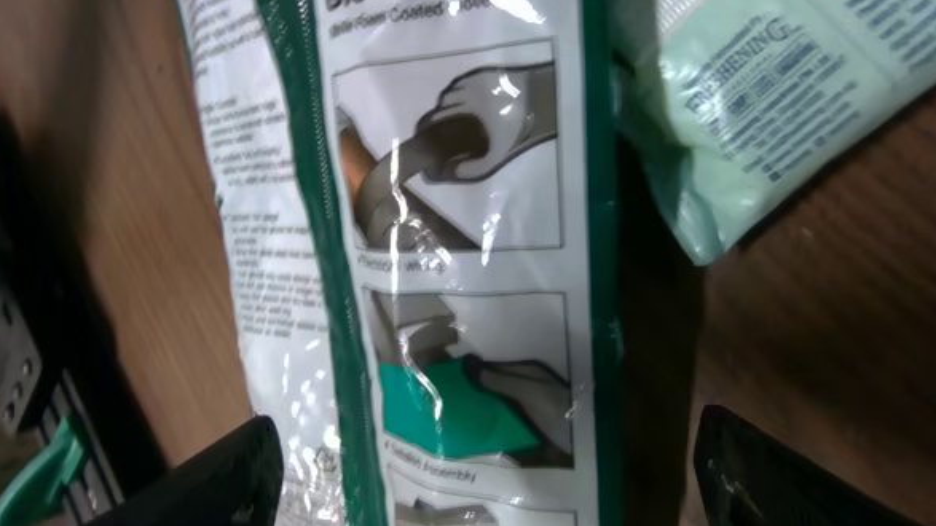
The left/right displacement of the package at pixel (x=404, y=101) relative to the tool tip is 1.5 centimetres to the left.
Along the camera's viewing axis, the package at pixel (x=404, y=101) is 10.2 centimetres out.
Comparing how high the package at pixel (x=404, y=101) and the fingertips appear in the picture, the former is higher.
